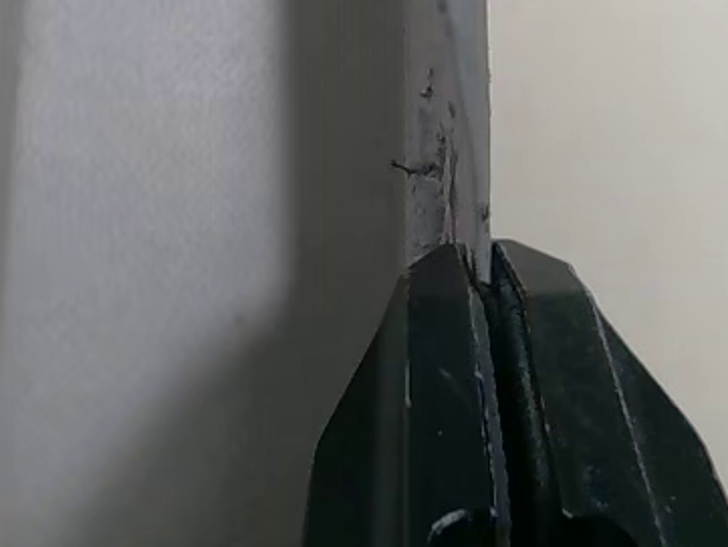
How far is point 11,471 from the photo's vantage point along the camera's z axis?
0.361 ft

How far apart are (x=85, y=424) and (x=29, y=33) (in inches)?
2.33

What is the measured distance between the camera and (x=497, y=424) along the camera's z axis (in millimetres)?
67

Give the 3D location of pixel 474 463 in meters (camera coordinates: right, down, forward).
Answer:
(0.008, 0.014, 0.062)

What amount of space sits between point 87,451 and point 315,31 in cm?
6.9

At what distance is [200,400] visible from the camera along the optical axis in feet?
0.37

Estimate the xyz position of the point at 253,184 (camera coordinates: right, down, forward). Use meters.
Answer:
(-0.016, -0.013, 0.118)

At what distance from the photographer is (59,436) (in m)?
0.11

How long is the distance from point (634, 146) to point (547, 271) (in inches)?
2.49

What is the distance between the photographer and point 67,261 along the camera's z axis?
0.12 m

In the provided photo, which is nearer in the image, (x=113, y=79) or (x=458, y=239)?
(x=458, y=239)

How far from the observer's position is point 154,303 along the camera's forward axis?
0.11 metres

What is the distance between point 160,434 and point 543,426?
0.06 meters

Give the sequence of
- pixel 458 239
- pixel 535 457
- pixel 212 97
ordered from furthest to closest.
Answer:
pixel 212 97, pixel 458 239, pixel 535 457

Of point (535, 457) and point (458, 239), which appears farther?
point (458, 239)

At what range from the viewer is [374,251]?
0.12 meters

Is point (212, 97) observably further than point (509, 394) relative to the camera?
Yes

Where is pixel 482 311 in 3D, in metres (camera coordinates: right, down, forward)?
(0.012, 0.004, 0.079)

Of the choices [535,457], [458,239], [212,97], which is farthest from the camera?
[212,97]

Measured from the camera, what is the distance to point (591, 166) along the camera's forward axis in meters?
0.13

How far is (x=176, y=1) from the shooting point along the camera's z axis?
4.84 inches

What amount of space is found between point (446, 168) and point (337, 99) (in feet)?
0.09
